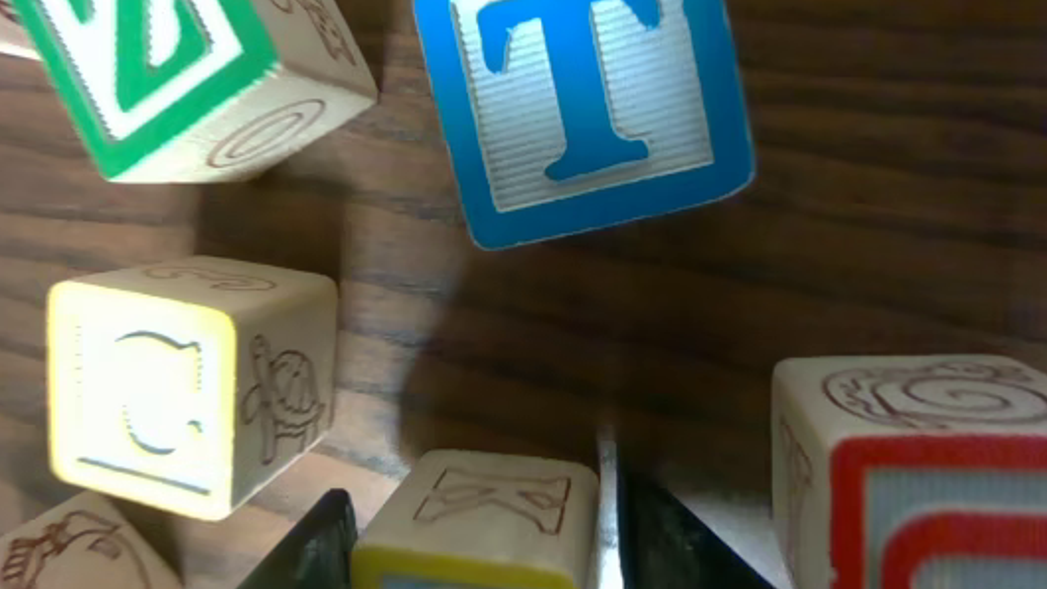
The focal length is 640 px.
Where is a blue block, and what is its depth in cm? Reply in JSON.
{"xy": [577, 40], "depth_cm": 6.5}
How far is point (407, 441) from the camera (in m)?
0.112
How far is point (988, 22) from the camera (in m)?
0.081
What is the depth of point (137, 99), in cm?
8.0
